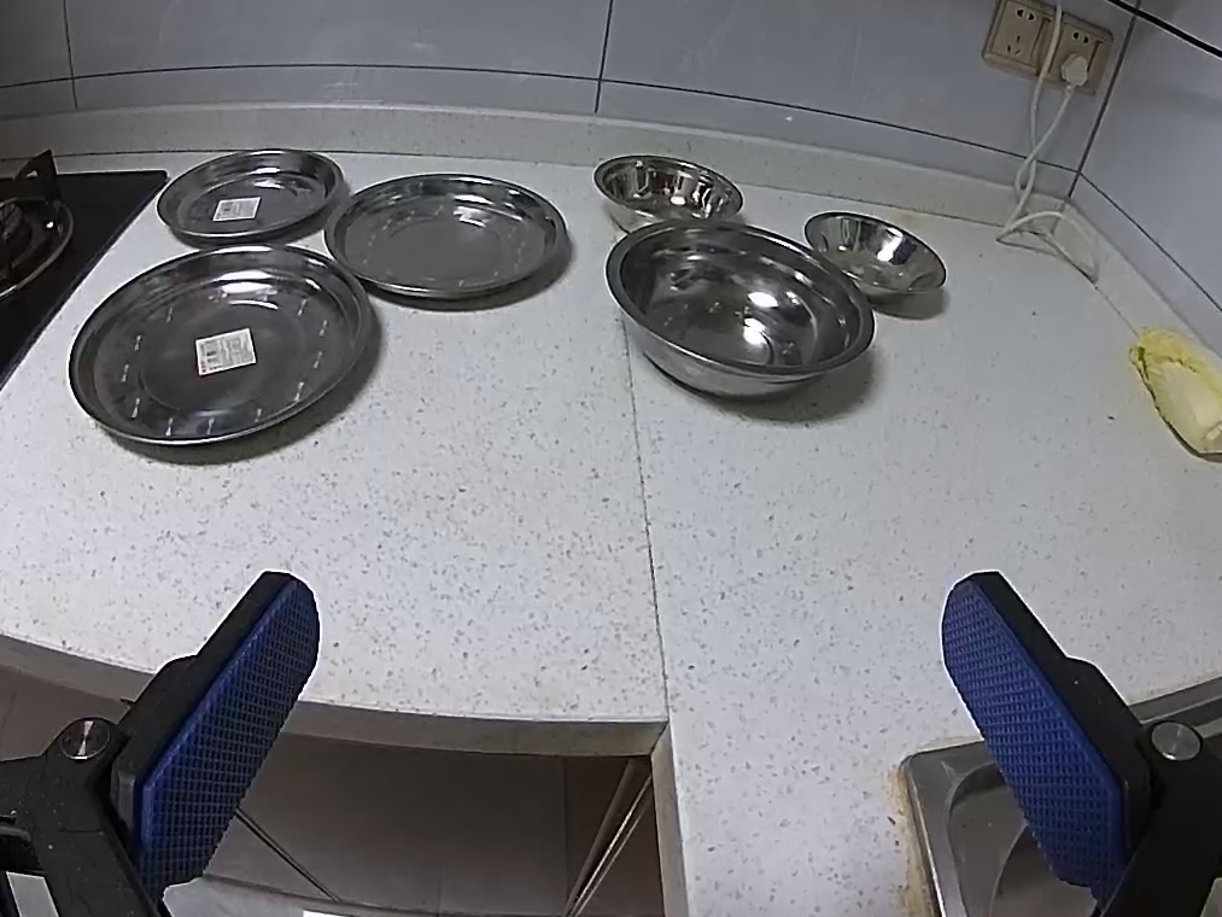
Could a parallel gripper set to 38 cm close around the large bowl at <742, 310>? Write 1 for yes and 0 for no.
1
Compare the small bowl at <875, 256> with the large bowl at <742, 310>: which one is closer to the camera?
The large bowl is closer to the camera.
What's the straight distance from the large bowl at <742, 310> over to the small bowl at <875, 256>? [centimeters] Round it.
18 cm
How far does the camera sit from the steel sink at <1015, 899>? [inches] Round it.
Around 9 in.
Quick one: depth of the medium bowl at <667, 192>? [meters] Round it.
It's roughly 0.67 m from the lens.
